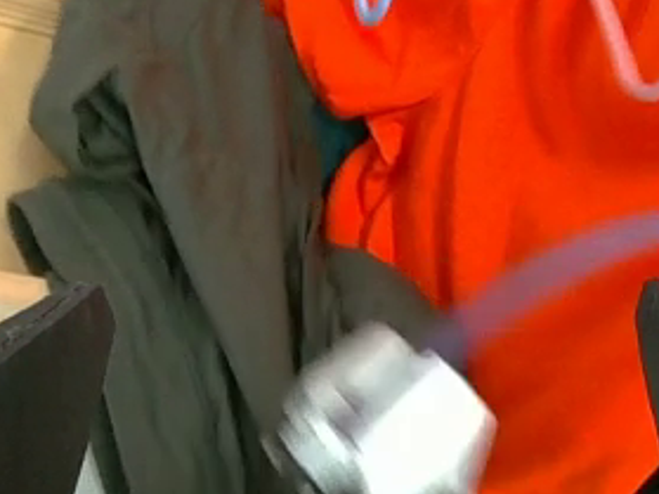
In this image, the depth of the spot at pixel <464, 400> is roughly 29 centimetres.
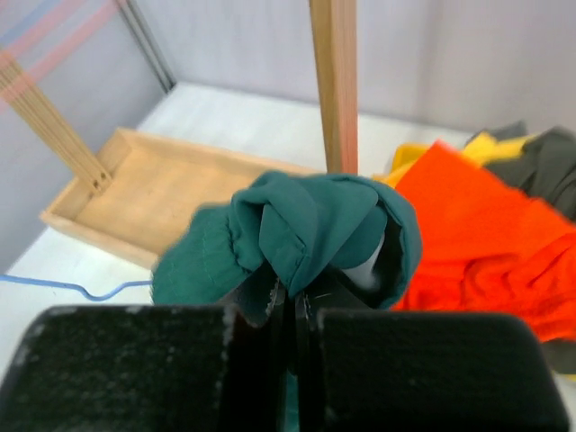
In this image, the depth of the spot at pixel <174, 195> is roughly 61 centimetres.
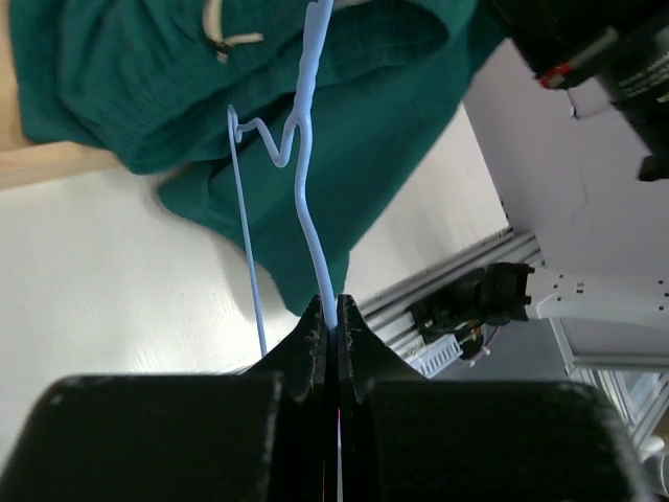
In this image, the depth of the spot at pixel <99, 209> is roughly 44 centimetres.
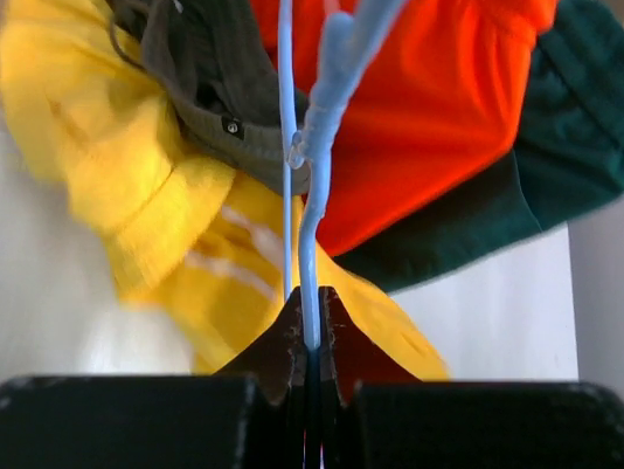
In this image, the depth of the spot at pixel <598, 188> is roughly 31 centimetres.
